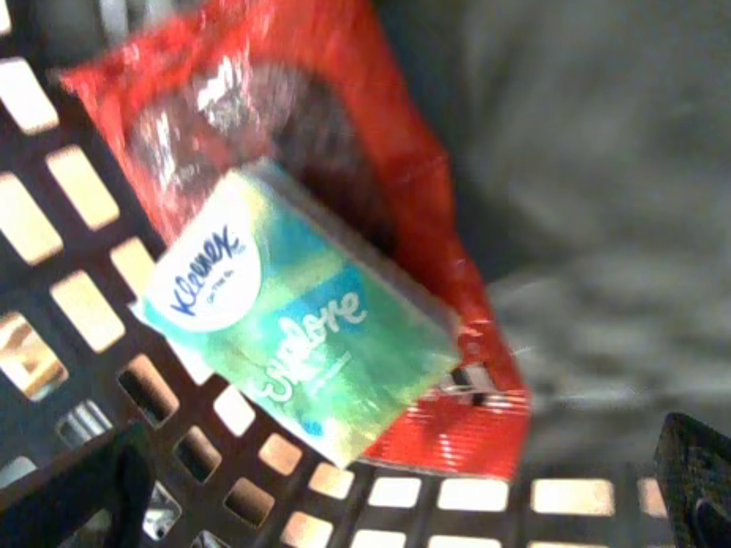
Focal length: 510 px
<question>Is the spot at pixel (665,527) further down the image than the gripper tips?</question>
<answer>Yes</answer>
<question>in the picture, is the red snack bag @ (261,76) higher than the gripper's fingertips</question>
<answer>Yes</answer>
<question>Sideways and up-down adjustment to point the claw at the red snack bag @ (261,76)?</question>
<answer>Left: 1.6 in, up: 2.2 in</answer>
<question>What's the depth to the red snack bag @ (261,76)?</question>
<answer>Approximately 5.6 in</answer>
